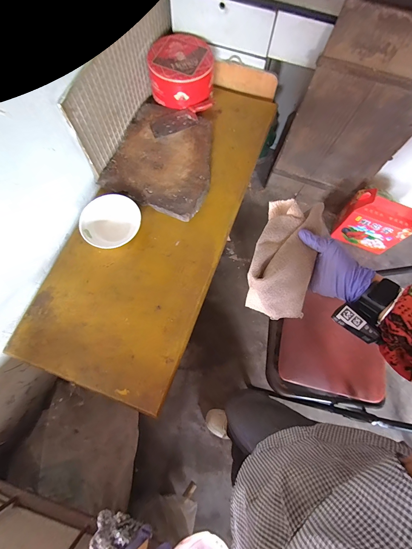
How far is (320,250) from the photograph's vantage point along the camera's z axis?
0.422 m

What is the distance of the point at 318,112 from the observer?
1.041 m

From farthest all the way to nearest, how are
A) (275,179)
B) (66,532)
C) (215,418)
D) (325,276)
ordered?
1. (275,179)
2. (215,418)
3. (66,532)
4. (325,276)

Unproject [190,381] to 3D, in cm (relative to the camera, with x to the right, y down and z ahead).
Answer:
(-6.8, 48.4, 116.3)

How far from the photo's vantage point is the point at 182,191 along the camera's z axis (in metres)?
0.903

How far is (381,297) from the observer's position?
1.322 feet

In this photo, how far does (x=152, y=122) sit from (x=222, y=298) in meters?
0.819

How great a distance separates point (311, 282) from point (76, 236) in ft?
2.549

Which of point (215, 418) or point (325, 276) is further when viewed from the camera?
point (215, 418)

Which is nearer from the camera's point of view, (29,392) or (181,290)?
(181,290)

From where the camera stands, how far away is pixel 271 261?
1.414 ft

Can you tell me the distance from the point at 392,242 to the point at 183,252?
3.484 ft

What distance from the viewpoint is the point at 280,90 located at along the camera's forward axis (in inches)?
49.77

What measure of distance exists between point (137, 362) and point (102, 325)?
0.160 m

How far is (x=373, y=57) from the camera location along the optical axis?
34.15 inches

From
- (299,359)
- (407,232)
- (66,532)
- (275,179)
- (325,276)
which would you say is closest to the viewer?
(325,276)

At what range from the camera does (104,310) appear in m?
0.804

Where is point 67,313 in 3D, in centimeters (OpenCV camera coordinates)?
(-42.6, 12.1, 79.7)

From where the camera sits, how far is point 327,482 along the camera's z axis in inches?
13.02

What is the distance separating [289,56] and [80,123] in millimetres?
795

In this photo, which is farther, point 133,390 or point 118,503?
point 118,503

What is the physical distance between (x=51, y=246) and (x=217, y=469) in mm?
1070

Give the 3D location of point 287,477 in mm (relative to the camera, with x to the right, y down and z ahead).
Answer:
(109, 272, 347)
